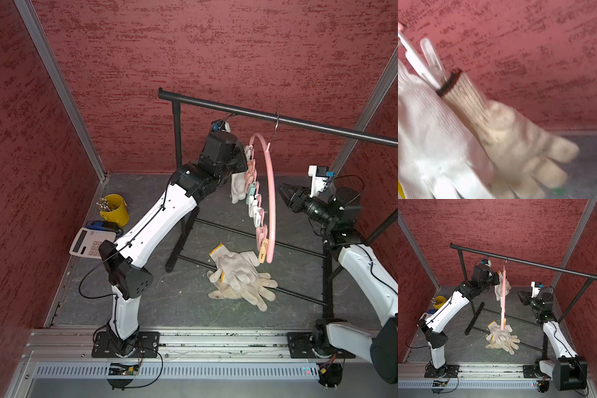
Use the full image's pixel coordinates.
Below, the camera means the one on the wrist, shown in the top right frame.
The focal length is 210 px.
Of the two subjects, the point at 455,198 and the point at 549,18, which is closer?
the point at 455,198

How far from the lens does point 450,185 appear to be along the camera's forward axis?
7.71 inches

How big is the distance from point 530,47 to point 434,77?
0.336 m

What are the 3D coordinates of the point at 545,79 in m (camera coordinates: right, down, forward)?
(0.103, -0.041, 0.522)

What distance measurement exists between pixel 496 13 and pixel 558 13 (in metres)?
0.122

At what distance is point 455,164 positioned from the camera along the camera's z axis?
7.27 inches

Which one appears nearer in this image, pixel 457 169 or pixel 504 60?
pixel 457 169

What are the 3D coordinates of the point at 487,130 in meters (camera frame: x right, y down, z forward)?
(-0.011, 0.028, 0.199)

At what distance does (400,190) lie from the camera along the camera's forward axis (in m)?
0.213

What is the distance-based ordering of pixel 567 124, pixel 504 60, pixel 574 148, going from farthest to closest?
pixel 567 124 → pixel 504 60 → pixel 574 148

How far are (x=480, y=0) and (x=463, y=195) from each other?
15.09 inches

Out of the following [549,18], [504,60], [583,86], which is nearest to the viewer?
[549,18]

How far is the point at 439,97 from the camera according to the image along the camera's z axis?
184mm

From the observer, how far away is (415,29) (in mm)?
587

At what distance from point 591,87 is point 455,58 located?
1.120ft

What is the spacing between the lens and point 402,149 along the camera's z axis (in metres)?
0.189

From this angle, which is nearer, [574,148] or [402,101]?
[402,101]

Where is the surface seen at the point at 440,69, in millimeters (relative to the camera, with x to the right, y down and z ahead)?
(-53, -25, 186)

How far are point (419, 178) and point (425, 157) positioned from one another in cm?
3.0

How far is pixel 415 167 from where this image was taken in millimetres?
198

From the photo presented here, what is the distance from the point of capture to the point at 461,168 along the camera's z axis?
0.184m

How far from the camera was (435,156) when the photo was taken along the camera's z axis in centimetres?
18.9

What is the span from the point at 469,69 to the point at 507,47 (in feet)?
0.474
